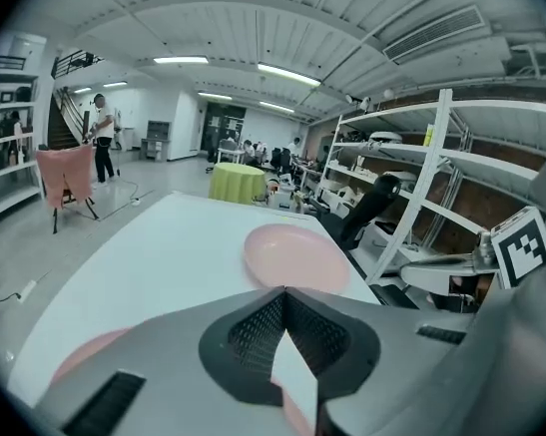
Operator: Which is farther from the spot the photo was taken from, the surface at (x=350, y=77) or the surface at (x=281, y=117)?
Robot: The surface at (x=281, y=117).
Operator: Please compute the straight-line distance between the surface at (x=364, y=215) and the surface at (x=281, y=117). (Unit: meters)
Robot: 5.67 m.
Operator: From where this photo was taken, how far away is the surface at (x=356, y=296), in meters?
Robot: 0.28 m.
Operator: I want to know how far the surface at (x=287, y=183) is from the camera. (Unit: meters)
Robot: 2.95 m.
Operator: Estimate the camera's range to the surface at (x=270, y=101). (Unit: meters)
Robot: 4.47 m.
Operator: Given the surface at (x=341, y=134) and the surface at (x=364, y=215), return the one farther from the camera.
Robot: The surface at (x=341, y=134).
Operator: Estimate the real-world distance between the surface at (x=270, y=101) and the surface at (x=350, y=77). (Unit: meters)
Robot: 3.21 m.
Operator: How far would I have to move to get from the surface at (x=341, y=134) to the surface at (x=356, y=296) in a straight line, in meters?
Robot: 3.01 m.
